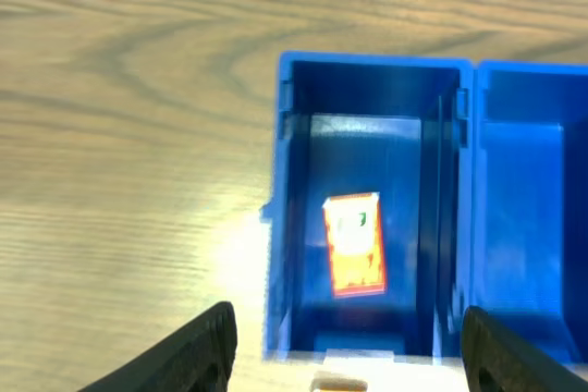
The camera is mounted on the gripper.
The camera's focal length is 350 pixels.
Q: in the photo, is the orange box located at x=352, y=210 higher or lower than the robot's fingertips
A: Higher
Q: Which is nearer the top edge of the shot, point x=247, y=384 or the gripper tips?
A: The gripper tips
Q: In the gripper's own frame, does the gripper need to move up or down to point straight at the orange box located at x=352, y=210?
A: Down
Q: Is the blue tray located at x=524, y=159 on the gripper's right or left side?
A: Right
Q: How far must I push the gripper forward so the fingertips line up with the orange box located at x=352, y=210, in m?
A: Approximately 0.115 meters
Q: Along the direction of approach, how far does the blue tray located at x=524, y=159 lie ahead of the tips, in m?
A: Approximately 0.170 meters
